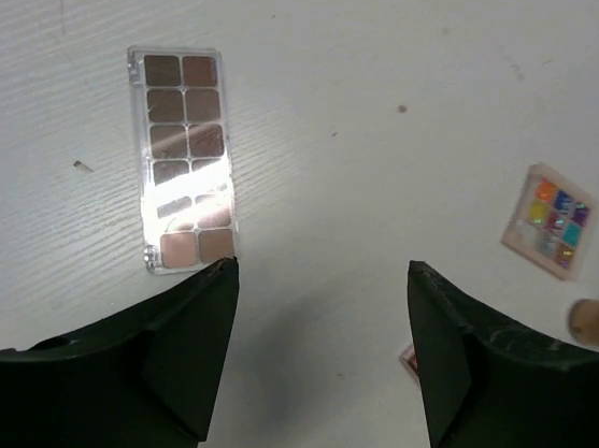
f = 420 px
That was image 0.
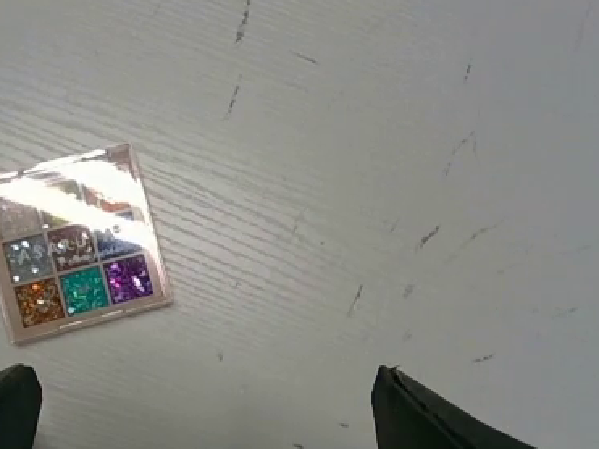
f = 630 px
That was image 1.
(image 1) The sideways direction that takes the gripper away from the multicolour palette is right.
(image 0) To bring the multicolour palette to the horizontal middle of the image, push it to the left.
